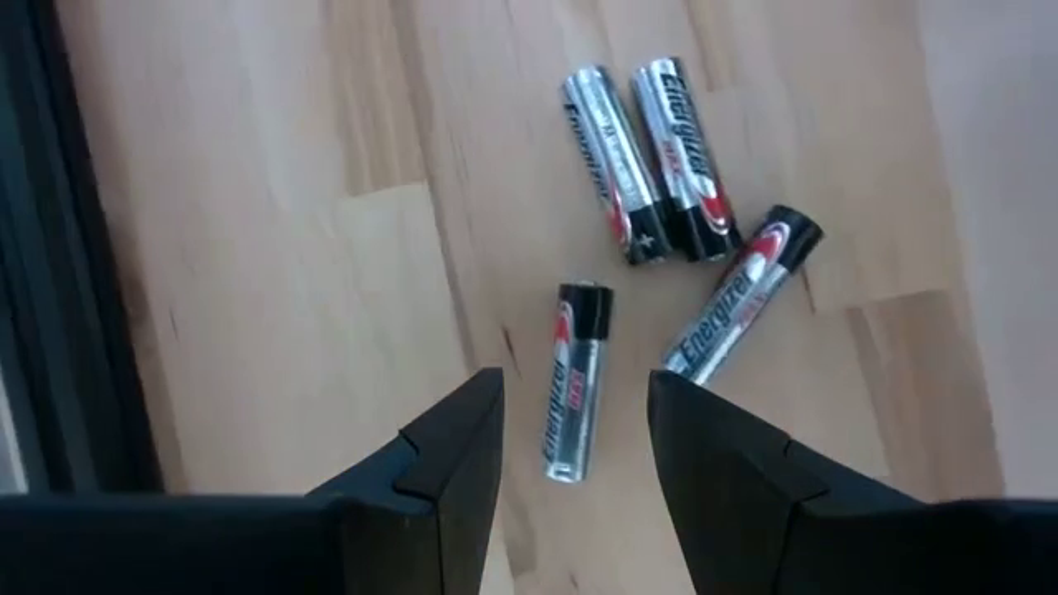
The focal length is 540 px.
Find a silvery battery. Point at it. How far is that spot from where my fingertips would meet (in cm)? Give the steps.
Where the fingertips would meet: pixel (583, 396), depth: about 11.0 cm
Silvery battery: pixel (625, 189), depth: about 13.0 cm
Ahead = object depth - fingertip depth = 13.0 - 11.0 = 2.0 cm
Right of the fingertips: about 1.2 cm
Down from the fingertips: about -4.7 cm
Straight-line distance = sqrt(ahead^2 + right^2 + down^2) = sqrt(2.0^2 + 1.2^2 + (-4.7)^2) = 5.2 cm
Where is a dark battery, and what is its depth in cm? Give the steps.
Position in the image: (703, 230)
Edges: (649, 63), (712, 259)
Size in the image = sqrt((712 - 649)^2 + (259 - 63)^2) = 206 px
Physical size: about 5.0 cm
Depth = focal length * physical size / size in the image = 540 * 5.0 / 206 = 13.1 cm
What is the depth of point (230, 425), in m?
0.151
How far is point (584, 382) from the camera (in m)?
0.135
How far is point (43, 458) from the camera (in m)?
0.141
